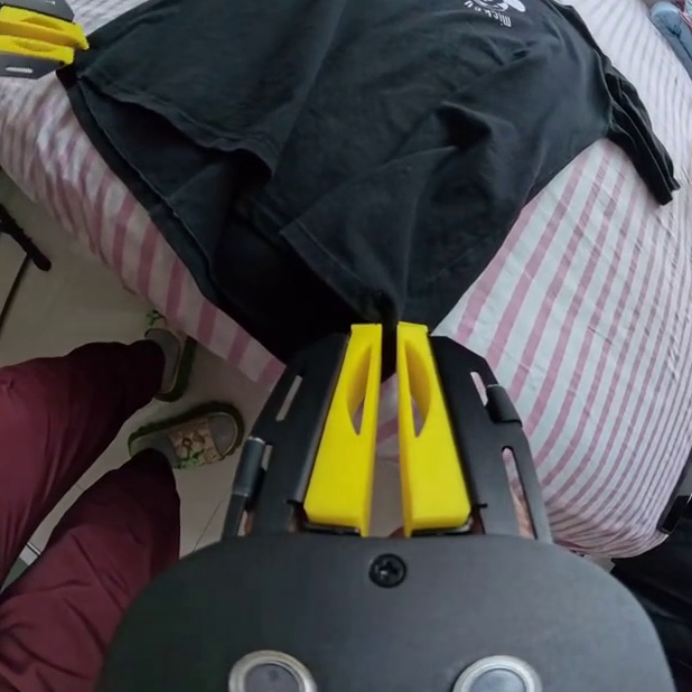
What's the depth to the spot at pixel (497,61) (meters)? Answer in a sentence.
The camera sees the spot at pixel (497,61) at a depth of 0.269 meters.
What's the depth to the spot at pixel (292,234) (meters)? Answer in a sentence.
The camera sees the spot at pixel (292,234) at a depth of 0.224 meters.
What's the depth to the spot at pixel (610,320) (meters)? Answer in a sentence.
The camera sees the spot at pixel (610,320) at a depth of 0.317 meters.
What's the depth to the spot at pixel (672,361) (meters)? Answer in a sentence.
The camera sees the spot at pixel (672,361) at a depth of 0.342 meters.
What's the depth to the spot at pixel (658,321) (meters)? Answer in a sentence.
The camera sees the spot at pixel (658,321) at a depth of 0.336 meters.
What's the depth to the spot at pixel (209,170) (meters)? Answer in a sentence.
The camera sees the spot at pixel (209,170) at a depth of 0.214 meters.
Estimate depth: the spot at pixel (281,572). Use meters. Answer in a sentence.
The photo places the spot at pixel (281,572) at a depth of 0.048 meters.
